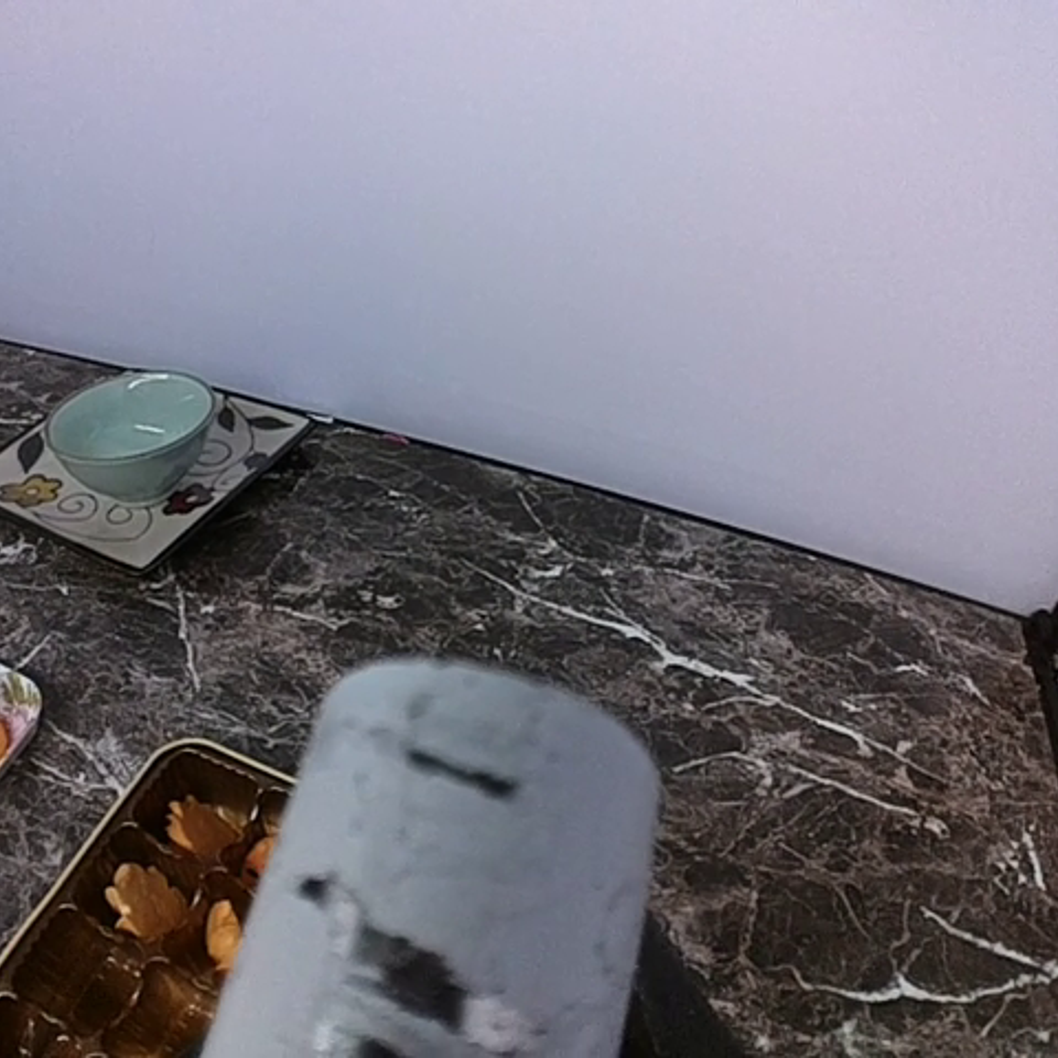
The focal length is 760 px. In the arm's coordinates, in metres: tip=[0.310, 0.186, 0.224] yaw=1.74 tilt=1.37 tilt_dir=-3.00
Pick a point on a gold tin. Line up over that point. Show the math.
Gold tin: pixel (76, 990)
Going straight down, the gripper lands at: (467, 914)
Error right in the image ~ -0.122 m
Error up in the image ~ 0.025 m, after correcting for the viewing angle (in raw pixels, the point is below the landing spot)
Image right, in the arm's axes = (cos(yaw), sin(yaw)) = (cos(1.74), sin(1.74)) = (-0.168, 0.986)
Image up, in the arm's axes = (-sin(yaw), cos(yaw)) = (-0.986, -0.168)
Move = error right * image right + error up * image up = -0.122 * (-0.168, 0.986) + 0.025 * (-0.986, -0.168) = (-0.004, -0.124) m
Target = tip + move = (0.310, 0.186) + (-0.004, -0.124) = (0.306, 0.062) m
Length of the move = sqrt((-0.004)**2 + (-0.124)**2) = 0.124 m
Lined up to begin with (within 0.02 m)? 0.124 >= 0.02, so no
